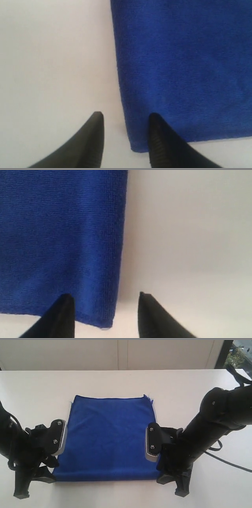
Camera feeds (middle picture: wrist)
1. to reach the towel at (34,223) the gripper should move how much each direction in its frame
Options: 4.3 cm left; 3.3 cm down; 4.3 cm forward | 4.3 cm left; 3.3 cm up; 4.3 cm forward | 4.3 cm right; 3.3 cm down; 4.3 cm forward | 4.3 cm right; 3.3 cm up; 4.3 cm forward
4.3 cm left; 3.3 cm up; 4.3 cm forward
